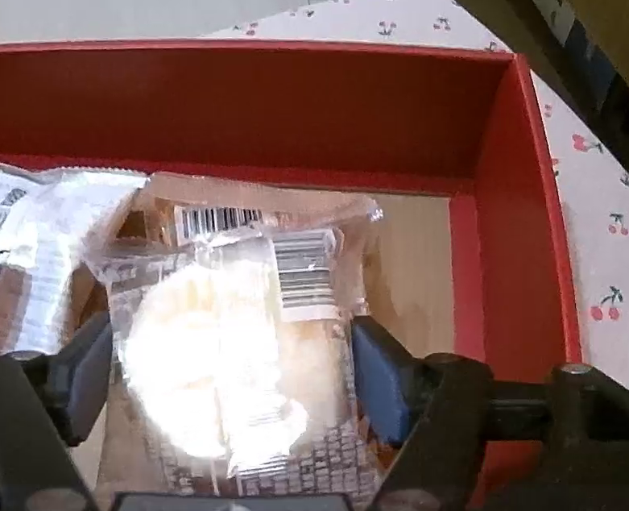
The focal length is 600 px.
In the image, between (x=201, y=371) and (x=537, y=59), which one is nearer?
(x=201, y=371)

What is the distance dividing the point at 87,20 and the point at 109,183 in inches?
27.92

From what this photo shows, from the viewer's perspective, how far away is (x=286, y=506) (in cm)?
6.0

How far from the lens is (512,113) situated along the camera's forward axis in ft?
0.64

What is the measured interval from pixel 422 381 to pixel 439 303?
0.12m

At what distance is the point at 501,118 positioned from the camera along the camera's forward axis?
0.673ft

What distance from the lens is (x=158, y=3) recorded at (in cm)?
81.4

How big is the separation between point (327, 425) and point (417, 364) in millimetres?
35

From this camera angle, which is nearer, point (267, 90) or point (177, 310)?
point (177, 310)

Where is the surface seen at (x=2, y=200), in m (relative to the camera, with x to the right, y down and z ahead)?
(-0.125, -0.020, 0.218)

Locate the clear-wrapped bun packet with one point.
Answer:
(226, 354)

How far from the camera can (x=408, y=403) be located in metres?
0.10

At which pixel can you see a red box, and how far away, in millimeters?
(194,104), 224 millimeters

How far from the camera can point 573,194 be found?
0.25 metres

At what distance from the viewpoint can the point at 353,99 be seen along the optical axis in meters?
0.22

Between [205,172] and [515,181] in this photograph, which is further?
[205,172]

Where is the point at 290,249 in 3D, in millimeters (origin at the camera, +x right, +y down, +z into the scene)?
(-6, -2, 154)

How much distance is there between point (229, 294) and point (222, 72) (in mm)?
100

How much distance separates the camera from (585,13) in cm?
33.7
